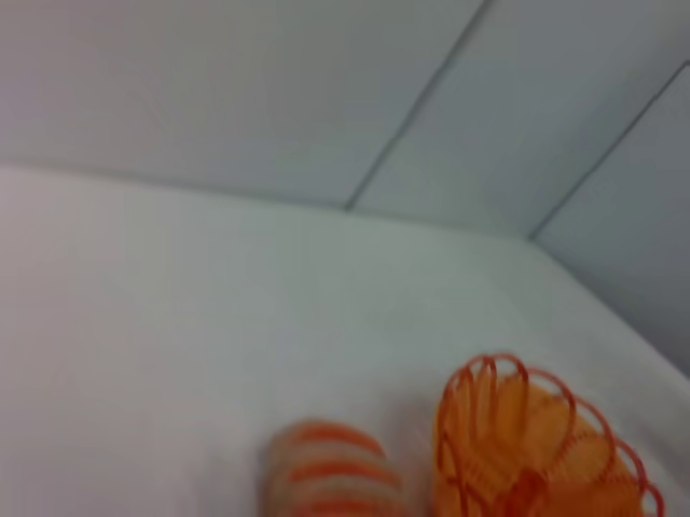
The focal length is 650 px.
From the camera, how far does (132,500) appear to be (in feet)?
0.770

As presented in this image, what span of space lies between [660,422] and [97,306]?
51.7 centimetres

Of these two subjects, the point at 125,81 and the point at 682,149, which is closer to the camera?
the point at 125,81

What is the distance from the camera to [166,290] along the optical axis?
345 mm

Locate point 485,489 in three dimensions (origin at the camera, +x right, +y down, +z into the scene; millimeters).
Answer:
(74, 114, 332)

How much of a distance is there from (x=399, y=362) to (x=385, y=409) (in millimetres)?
57

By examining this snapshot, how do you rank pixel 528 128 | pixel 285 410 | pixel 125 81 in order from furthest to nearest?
1. pixel 528 128
2. pixel 125 81
3. pixel 285 410

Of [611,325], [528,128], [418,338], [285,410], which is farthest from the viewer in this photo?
[611,325]

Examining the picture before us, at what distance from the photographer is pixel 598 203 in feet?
2.760

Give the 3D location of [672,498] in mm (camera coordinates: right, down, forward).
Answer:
(247, 175, 489)

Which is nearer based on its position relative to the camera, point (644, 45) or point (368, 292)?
point (368, 292)

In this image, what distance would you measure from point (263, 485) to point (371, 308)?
0.206 metres

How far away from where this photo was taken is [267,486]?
0.839ft

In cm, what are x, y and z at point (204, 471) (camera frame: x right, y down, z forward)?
(-5.3, 8.4, 26.4)

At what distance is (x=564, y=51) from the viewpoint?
606 millimetres

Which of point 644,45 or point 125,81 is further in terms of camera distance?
point 644,45

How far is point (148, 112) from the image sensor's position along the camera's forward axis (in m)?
0.395

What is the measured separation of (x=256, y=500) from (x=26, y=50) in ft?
0.797

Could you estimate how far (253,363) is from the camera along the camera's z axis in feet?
1.106

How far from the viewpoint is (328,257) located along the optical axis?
1.606ft

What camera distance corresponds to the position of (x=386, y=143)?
552 mm

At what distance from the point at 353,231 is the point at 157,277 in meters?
0.240

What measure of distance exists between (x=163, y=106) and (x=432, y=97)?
0.237m
